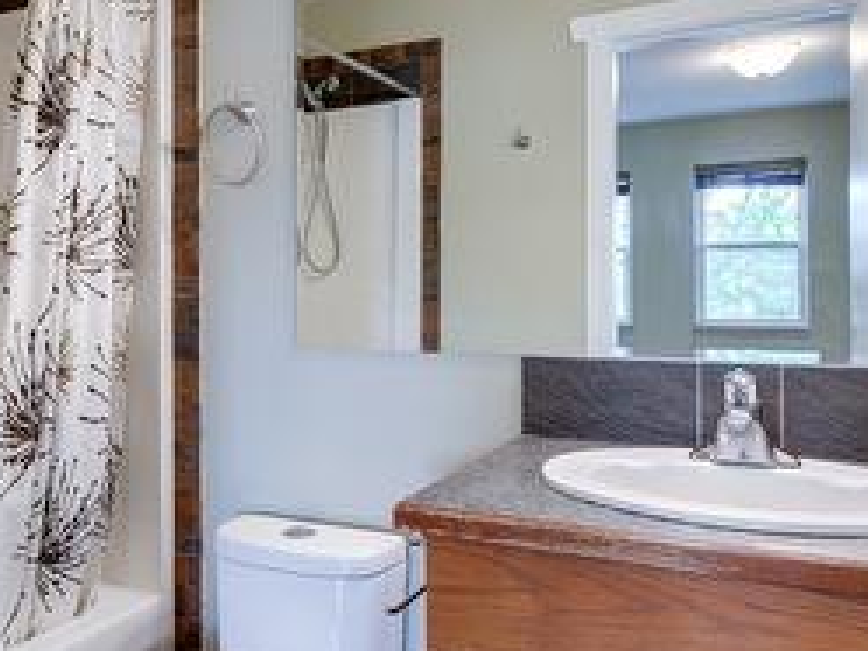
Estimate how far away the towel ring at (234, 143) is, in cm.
187.0
